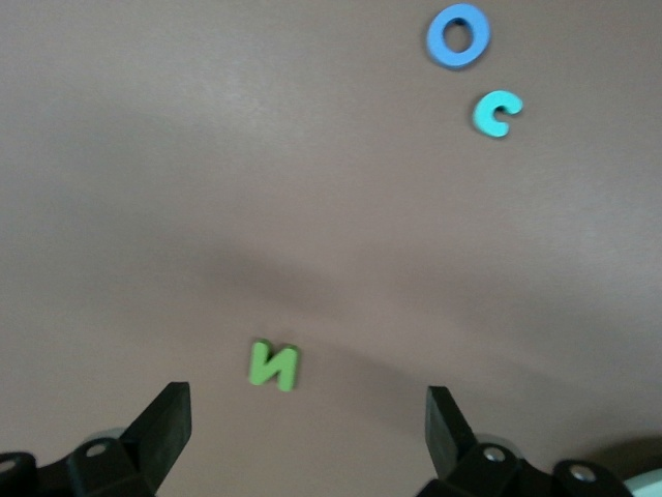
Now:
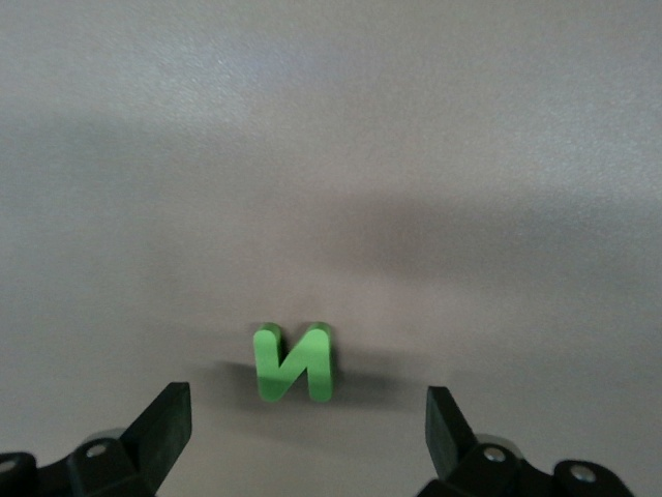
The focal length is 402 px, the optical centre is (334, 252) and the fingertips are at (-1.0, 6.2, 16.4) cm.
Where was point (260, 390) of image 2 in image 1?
[250, 377]
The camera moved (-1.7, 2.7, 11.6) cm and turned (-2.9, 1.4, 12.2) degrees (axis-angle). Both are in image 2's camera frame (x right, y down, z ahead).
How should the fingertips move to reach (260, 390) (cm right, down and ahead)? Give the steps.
Match in image 1: (250, 377)
Lens distortion: small, but the shift is too small to rely on once the turn is undone
Estimated depth ~ 16.2 cm
Right of the camera = (x - centre x) * depth / focal length = (260 - 334) * 16.2 / 402 = -3.0 cm
Down from the camera = (y - centre y) * depth / focal length = (390 - 252) * 16.2 / 402 = 5.6 cm
Offset = (right, down, depth) - fingertips = (-3.0, 5.6, 16.2) - (-1.0, 6.2, 16.4) = (-2.0, -0.6, -0.2) cm
Would closing now pinch that exact spot? yes
